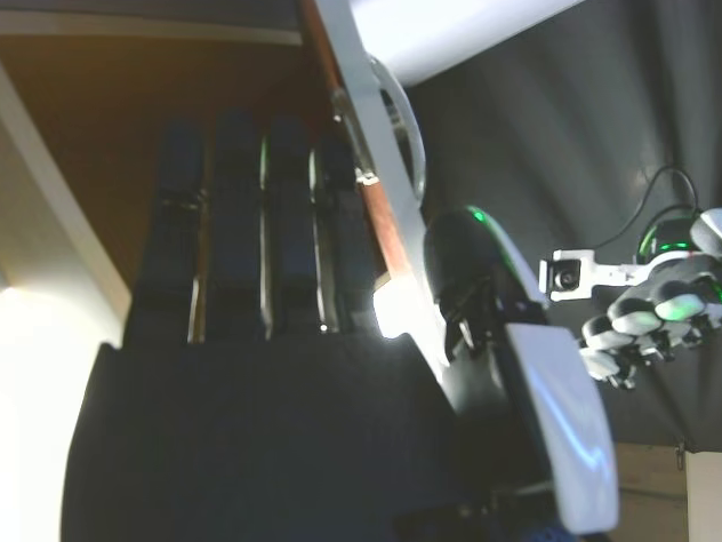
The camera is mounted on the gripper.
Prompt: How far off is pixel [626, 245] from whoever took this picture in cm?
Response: Around 72.6 cm.

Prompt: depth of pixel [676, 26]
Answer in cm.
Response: Around 59.8 cm.

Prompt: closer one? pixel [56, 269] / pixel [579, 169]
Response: Pixel [56, 269].

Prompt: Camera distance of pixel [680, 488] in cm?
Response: Around 157.8 cm.

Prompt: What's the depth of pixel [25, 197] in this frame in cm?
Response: Around 20.8 cm.

